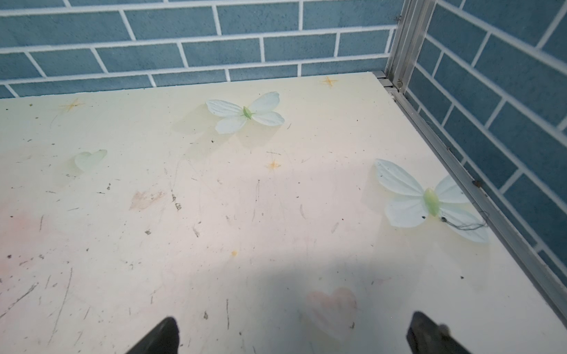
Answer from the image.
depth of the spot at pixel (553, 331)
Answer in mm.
I'd say 147 mm.
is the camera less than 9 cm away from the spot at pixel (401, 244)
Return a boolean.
False
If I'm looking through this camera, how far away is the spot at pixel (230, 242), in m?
About 0.197 m.
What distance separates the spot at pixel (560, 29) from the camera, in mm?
The camera is 210 mm from the spot at pixel (560, 29).
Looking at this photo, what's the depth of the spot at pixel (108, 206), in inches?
I'd estimate 8.9 in.
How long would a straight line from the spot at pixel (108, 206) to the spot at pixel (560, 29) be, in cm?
Estimated: 44.1 cm.
